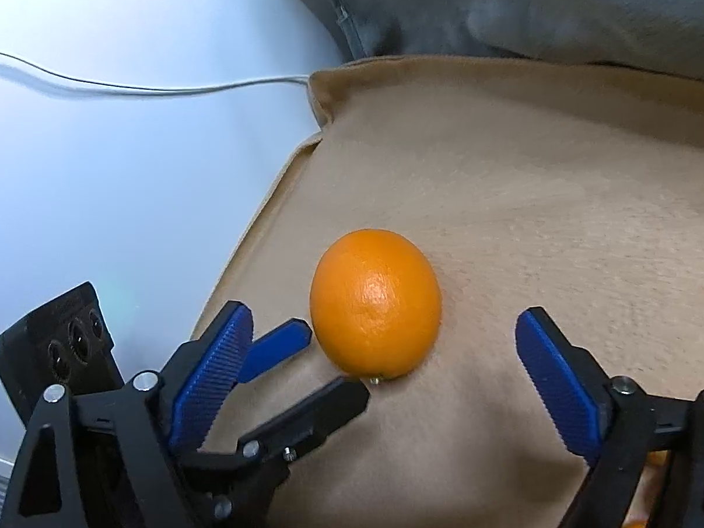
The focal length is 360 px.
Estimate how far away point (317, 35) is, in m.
0.291
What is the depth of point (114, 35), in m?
0.186
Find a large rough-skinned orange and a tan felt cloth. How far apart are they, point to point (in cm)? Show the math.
Large rough-skinned orange: pixel (376, 301), depth ~ 14.8 cm
Tan felt cloth: pixel (619, 201), depth ~ 14.0 cm
Offset across the image ~ 12.0 cm
Depth offset = 14.8 - 14.0 = 0.8 cm
Total distance = sqrt(offset across the image**2 + depth offset**2) = sqrt(12.0**2 + 0.8**2) = 12.0 cm
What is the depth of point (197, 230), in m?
0.280
